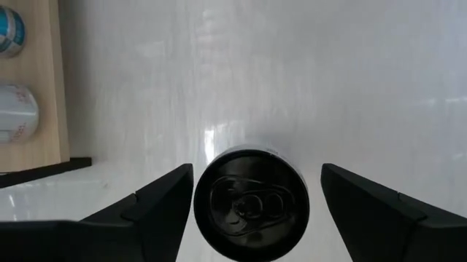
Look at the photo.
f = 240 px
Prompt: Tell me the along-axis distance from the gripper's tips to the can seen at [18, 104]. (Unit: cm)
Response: 12.5 centimetres

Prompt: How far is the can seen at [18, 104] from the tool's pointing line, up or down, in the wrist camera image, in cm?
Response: up by 0.5 centimetres

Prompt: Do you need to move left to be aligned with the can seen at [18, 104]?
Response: yes

